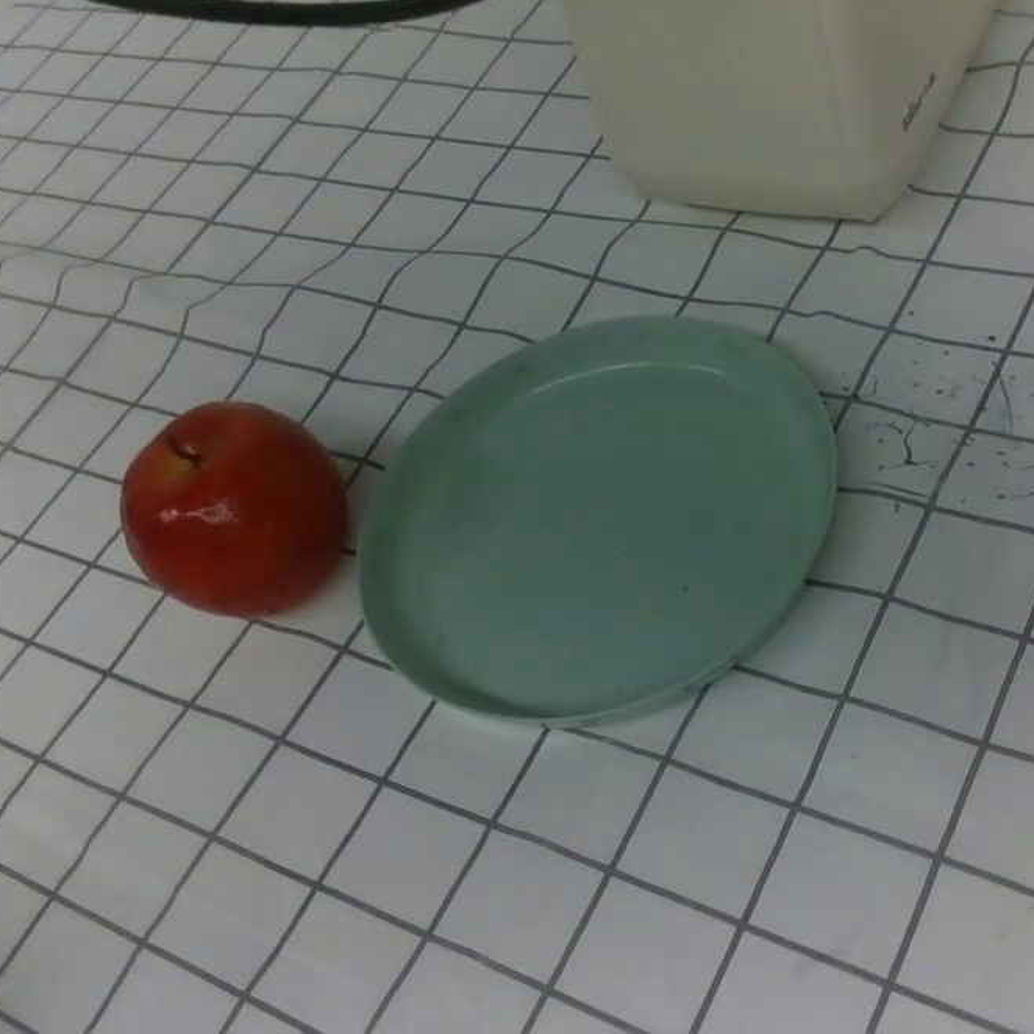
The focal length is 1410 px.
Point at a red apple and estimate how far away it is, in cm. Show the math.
Pixel: (236, 516)
Opposite edges: (158, 434), (314, 591)
Size in pixels = √((314 − 158)² + (591 − 434)²) = 221 px
True size ≈ 8.3 cm
Distance from the camera = focal length × true size / size in pixels = 1410 × 8.3 / 221 = 53.0 cm
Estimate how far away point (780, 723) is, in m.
0.467
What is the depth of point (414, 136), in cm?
74.3
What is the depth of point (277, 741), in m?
0.521
